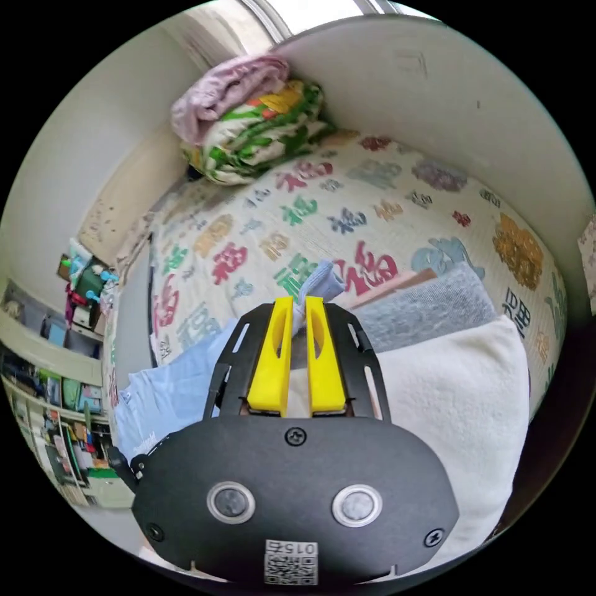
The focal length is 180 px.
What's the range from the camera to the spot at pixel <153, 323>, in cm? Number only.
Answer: 48.5
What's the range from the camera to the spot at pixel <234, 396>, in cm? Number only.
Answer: 6.1
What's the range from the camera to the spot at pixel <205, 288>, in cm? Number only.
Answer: 44.3
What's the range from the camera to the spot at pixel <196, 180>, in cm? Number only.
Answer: 101.0
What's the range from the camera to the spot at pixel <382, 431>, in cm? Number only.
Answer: 4.3
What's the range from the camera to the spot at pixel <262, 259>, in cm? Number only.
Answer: 40.9
